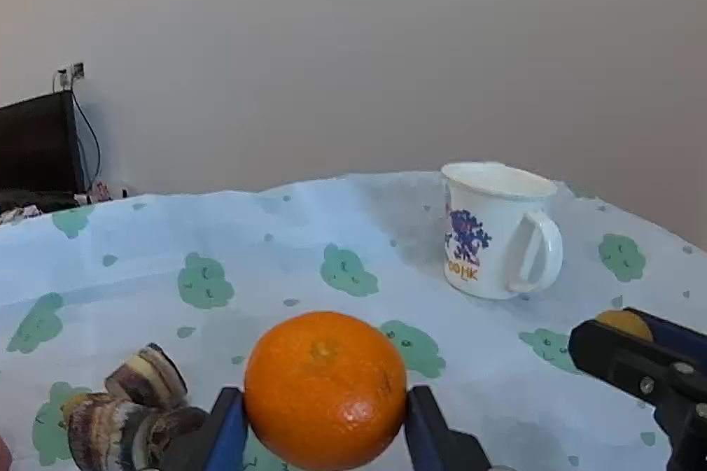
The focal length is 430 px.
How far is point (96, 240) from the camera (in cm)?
33.4
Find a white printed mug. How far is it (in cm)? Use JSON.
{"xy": [502, 235], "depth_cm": 30.3}
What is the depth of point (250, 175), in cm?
140.2
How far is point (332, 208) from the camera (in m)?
0.394
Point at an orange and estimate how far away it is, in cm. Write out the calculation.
Pixel: (323, 377)
Edges: (243, 391), (405, 391)
Size in the image = 405 - 243 = 162 px
Real size ~ 4.3 cm
Depth = focal length * real size / size in the image = 430 * 4.3 / 162 = 11.4 cm
